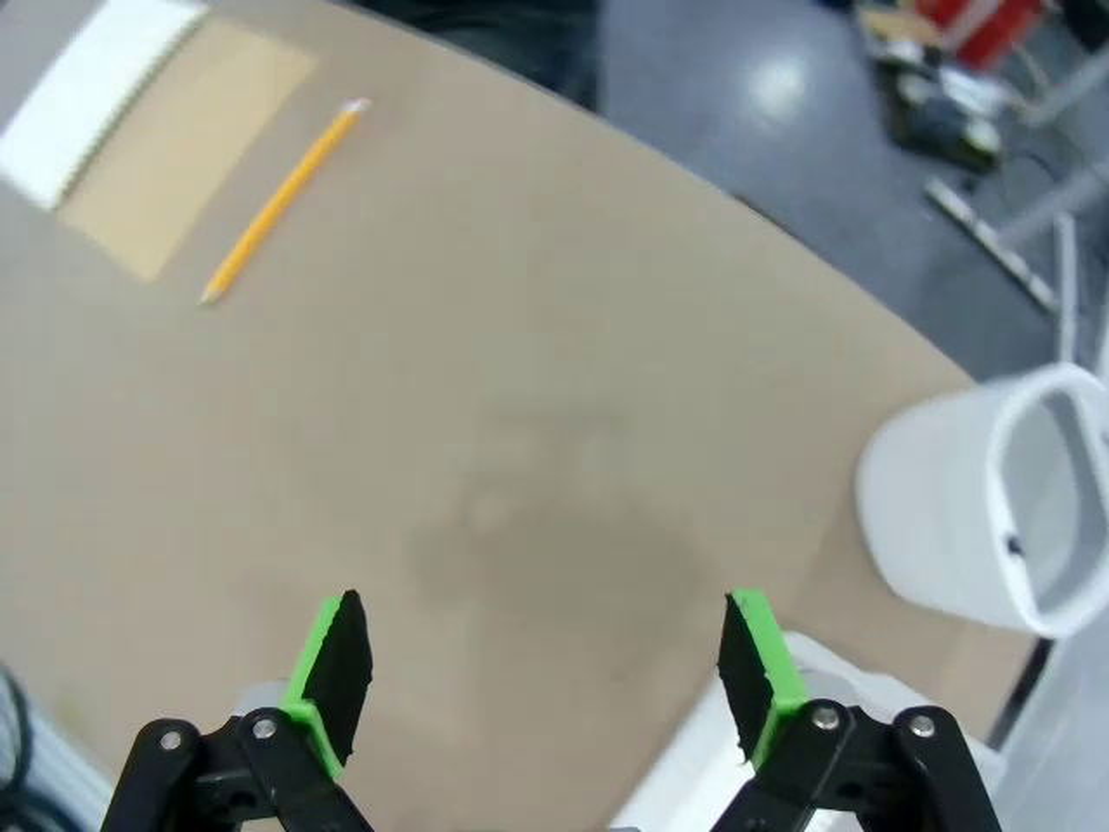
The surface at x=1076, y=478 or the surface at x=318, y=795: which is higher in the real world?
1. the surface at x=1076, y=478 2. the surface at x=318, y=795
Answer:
2
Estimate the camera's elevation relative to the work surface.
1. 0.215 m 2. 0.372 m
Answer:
2
